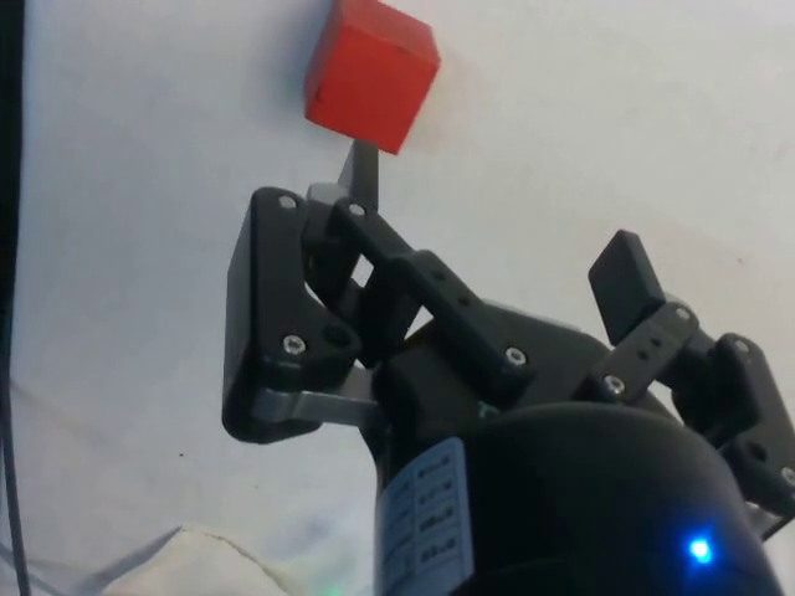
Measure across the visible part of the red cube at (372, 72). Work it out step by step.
True size ≈ 6.1 cm
Opposite edges: (314, 49), (428, 94)
Size in the image = √((428 - 314)² + (94 - 49)²) = 123 px
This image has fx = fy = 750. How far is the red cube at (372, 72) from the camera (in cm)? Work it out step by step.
Distance from the camera = focal length × true size / size in the image = 750 × 6.1 / 123 = 37.2 cm
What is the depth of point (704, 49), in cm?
39.9
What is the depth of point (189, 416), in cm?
53.9
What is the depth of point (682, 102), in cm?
41.7
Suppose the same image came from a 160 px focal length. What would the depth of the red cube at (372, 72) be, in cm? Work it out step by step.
Distance from the camera = focal length × true size / size in the image = 160 × 6.1 / 123 = 7.9 cm
